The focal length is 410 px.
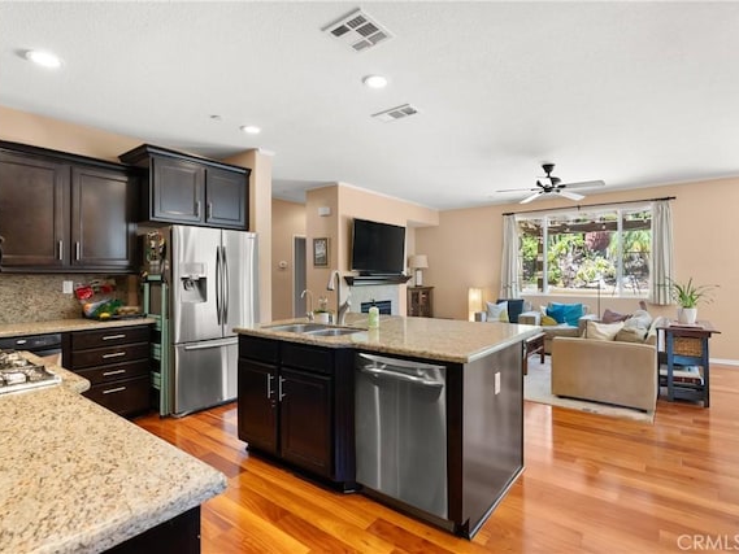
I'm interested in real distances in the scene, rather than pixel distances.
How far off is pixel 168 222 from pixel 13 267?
117 cm

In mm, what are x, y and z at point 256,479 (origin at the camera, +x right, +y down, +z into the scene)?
(-714, 1286, 2611)

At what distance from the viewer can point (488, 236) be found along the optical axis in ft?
26.0

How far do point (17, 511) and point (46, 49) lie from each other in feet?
9.71

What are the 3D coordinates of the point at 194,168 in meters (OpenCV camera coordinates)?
(-1.72, -1.08, 4.08)

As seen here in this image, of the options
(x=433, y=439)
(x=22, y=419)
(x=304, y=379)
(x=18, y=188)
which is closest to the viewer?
(x=22, y=419)

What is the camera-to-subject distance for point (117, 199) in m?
3.84

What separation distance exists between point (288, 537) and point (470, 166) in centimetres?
448

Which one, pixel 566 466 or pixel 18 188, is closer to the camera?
pixel 566 466

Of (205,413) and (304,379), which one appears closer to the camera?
(304,379)

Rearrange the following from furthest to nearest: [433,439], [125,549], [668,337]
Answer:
[668,337]
[433,439]
[125,549]

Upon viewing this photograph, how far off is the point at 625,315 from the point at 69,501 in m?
6.33

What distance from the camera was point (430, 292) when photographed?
8630 mm

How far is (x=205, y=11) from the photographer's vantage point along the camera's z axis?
85.8 inches

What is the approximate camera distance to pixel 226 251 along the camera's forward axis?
13.3 feet

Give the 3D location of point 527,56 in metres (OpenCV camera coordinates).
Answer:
(1.01, -1.41, 2.54)

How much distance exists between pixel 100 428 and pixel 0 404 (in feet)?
1.47

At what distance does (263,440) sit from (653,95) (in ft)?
12.7

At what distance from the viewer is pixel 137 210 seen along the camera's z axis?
13.0 feet

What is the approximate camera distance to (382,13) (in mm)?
2167

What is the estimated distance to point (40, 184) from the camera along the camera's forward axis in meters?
3.40

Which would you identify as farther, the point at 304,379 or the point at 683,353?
the point at 683,353

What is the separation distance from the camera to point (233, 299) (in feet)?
13.5
